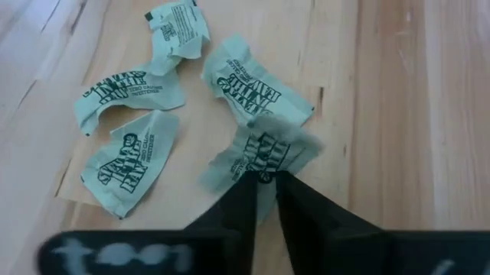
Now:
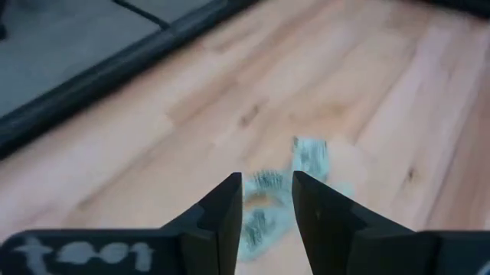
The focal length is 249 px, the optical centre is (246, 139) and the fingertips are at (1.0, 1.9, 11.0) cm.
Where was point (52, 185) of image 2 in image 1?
out of view
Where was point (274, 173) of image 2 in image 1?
[128, 71]
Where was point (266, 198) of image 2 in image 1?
[130, 112]
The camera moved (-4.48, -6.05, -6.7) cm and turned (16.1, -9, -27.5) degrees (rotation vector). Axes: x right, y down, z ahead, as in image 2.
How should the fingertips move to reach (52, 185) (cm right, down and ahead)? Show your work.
In image 1: out of view, so can't triangulate
Estimated depth ≈ 21.9 cm
Right of the camera ≈ -17.4 cm
Down from the camera ≈ 4.1 cm
Offset = (right, down, depth) - fingertips = (-17.4, 4.1, 21.9) - (1.0, 1.9, 11.0) = (-18.4, 2.2, 10.9) cm
Would closing now pinch that exact spot? no
